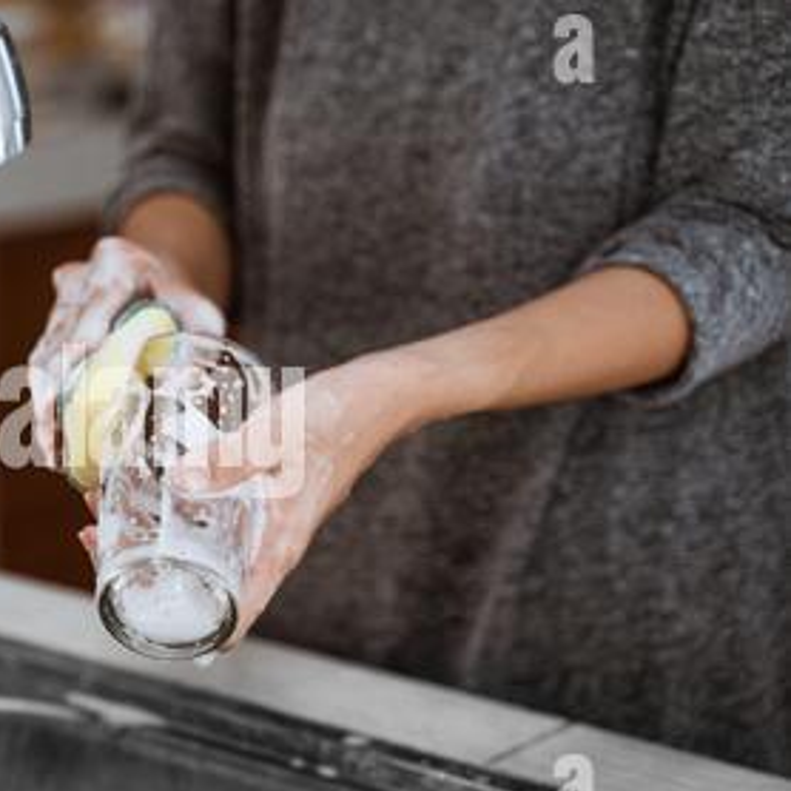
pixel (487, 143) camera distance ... 1.6 m
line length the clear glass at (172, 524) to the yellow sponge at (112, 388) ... 0.1 m
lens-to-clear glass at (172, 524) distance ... 1.3 m
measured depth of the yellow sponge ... 1.3 m
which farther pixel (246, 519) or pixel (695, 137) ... pixel (695, 137)
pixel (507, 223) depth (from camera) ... 1.6 m
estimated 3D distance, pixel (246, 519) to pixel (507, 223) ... 0.4 m
